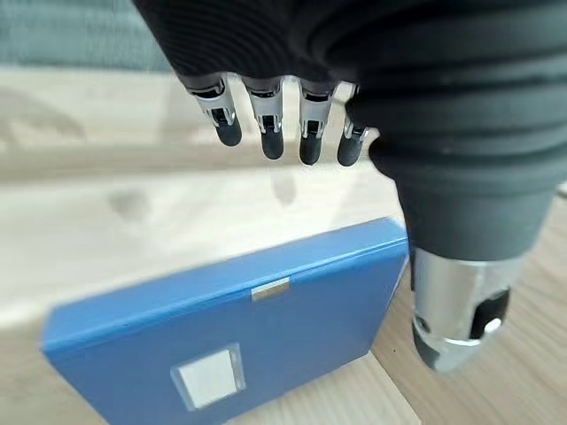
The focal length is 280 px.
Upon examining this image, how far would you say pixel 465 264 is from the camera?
0.062 meters

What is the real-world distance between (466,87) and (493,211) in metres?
0.024

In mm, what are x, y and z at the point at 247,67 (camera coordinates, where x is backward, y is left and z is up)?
(-81, 12, 47)

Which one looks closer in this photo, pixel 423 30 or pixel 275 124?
pixel 423 30

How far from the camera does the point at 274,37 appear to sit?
0.231 ft

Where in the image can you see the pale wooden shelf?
(106,221)

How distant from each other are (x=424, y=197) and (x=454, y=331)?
1.47 inches

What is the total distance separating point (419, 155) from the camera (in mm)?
56

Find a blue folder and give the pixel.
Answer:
[230,336]

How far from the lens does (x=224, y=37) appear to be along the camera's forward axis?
0.238ft

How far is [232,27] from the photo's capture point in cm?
6.9

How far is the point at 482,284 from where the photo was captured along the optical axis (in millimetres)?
63

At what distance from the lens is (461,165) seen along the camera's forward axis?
5.2cm

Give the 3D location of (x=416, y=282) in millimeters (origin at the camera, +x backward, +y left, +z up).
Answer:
(-76, -35, -15)

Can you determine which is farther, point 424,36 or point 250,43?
point 250,43

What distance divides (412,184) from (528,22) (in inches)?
1.19

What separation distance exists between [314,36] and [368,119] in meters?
0.021

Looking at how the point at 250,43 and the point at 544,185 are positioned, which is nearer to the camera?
the point at 544,185

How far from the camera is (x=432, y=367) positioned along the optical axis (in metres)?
0.083
